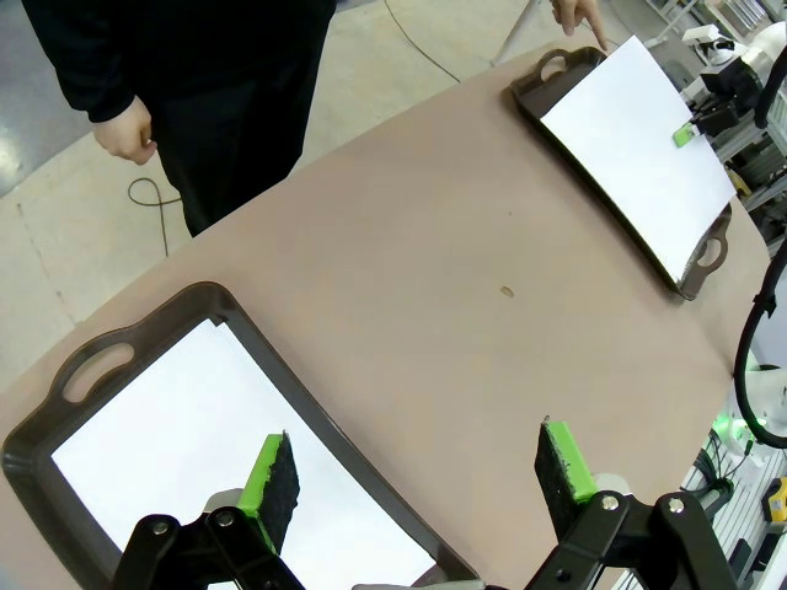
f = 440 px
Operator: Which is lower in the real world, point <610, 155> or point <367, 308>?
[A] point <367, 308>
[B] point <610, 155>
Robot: A
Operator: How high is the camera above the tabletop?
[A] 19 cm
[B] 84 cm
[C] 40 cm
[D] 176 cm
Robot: C
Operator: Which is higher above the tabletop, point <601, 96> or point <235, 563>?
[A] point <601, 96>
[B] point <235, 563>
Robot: B
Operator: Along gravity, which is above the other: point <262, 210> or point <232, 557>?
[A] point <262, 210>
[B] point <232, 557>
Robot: B
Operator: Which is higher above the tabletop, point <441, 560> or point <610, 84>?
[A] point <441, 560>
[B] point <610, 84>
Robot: B
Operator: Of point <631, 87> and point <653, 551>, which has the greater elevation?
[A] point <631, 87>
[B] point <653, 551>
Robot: B
